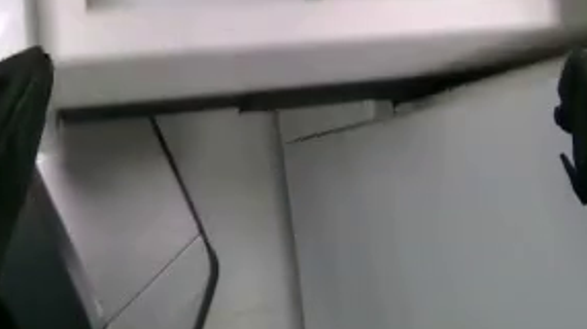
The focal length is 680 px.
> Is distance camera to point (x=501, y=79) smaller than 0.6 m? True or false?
True.
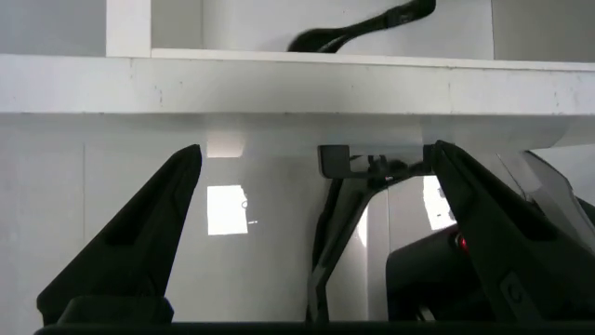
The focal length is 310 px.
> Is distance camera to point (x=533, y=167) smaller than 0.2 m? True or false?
False.
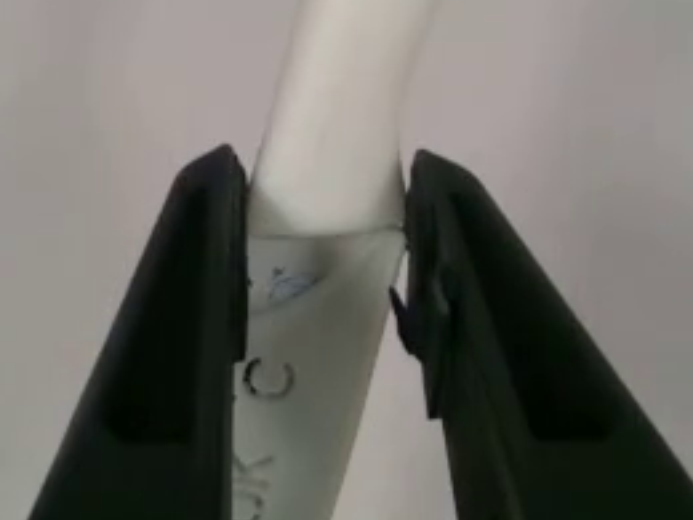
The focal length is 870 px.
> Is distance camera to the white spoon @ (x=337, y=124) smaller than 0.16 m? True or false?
True.
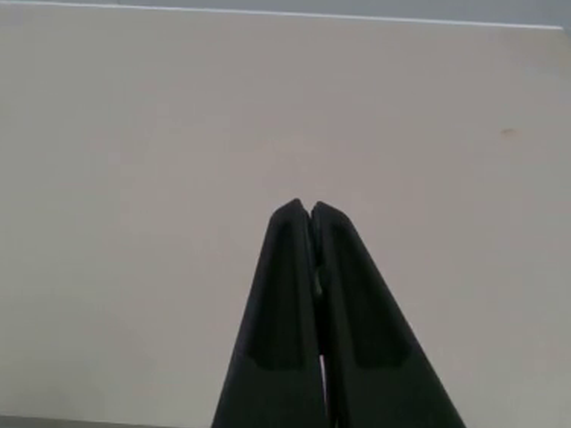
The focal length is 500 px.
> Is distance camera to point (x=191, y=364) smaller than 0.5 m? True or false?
True.
